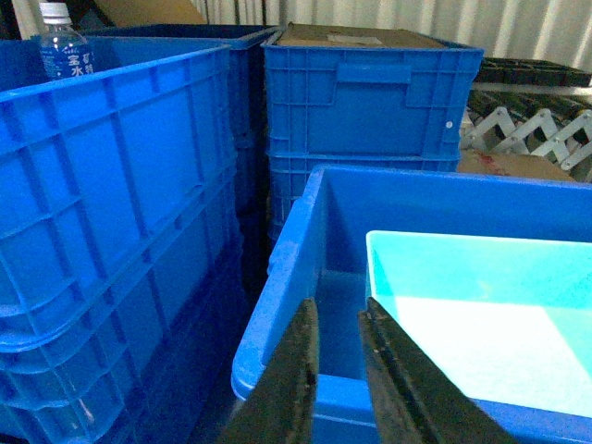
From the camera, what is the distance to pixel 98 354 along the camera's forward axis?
311 mm

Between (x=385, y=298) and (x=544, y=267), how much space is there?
7.85 inches

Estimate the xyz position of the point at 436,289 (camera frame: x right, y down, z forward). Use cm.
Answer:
(17.3, 7.7, 49.5)

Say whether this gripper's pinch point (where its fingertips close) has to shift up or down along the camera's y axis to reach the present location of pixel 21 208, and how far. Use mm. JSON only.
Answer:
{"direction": "up", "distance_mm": 36}

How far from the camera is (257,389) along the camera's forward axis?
6.9cm

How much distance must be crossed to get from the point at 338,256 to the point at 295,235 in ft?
0.722

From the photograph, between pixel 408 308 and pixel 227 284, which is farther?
pixel 227 284

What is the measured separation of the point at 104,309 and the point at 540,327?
0.486 m

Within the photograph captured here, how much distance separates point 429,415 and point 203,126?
467mm

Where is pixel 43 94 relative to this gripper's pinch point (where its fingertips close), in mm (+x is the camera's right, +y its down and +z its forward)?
(-172, -108, 134)

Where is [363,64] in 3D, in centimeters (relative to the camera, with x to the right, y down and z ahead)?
(8.2, -23.6, 52.8)

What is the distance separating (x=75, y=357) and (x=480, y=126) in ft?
3.459

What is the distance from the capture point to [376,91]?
0.547 metres

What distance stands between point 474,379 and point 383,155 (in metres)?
0.346

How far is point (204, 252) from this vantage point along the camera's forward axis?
514 mm

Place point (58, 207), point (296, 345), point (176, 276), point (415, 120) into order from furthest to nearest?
point (415, 120) → point (176, 276) → point (58, 207) → point (296, 345)

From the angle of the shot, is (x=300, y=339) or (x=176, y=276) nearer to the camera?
(x=300, y=339)

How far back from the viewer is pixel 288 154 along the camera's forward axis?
59.2 centimetres

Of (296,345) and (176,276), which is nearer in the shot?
(296,345)

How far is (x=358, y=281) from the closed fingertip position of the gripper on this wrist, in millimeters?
458

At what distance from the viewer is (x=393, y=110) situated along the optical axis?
1.844 ft

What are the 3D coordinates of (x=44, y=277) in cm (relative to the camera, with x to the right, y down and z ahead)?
(-17.5, 3.2, 25.2)

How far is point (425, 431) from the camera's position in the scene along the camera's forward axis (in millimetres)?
64

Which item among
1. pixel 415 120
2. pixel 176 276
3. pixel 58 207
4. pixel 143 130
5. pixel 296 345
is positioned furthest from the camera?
pixel 415 120

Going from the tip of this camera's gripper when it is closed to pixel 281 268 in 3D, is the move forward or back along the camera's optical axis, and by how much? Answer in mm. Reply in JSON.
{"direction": "forward", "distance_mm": 200}

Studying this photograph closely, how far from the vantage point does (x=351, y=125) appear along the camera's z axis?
57.3 cm

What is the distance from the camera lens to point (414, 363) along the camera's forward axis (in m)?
0.075
